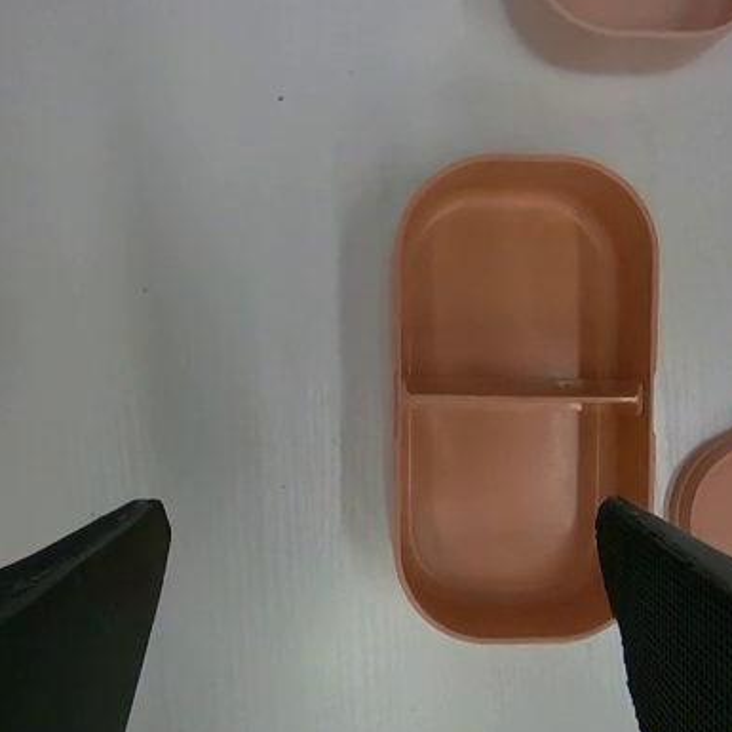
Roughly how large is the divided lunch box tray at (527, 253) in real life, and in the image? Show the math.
Physical span ≈ 19.4 cm
Opposite edges: (525, 158), (525, 639)
Span in the image = 639 − 158 = 481 px
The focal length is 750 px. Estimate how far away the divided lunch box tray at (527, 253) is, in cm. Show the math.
Depth = focal length × physical span / span in the image = 750 × 19.4 / 481 = 30.2 cm
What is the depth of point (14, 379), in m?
0.319
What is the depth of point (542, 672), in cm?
33.5
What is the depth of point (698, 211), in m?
0.326
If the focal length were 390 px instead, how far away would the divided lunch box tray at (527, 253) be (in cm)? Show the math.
Depth = focal length × physical span / span in the image = 390 × 19.4 / 481 = 15.7 cm
